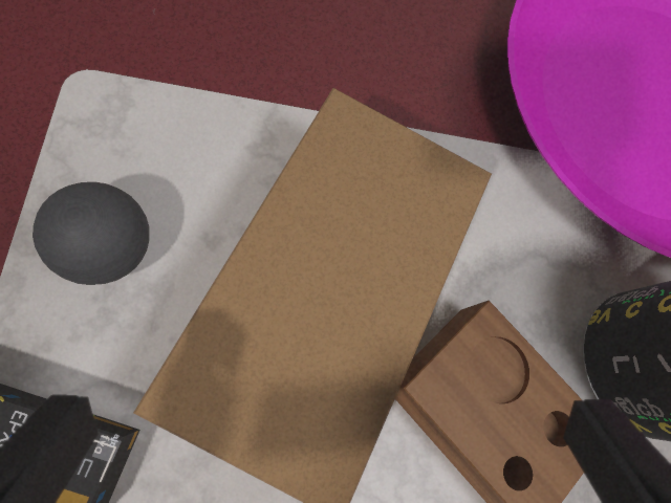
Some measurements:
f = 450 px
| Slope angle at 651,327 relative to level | 90° |
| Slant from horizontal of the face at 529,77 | 29° |
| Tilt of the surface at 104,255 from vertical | 41° |
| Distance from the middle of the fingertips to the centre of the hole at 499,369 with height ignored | 8.5 cm |
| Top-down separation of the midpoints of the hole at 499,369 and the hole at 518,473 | 4.0 cm |
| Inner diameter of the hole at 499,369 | 2.8 cm |
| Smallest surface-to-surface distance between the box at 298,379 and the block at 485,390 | 0.9 cm |
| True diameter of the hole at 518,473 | 1.3 cm |
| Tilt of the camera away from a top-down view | 18° |
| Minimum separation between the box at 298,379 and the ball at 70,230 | 3.8 cm |
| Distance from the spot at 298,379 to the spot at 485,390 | 8.8 cm |
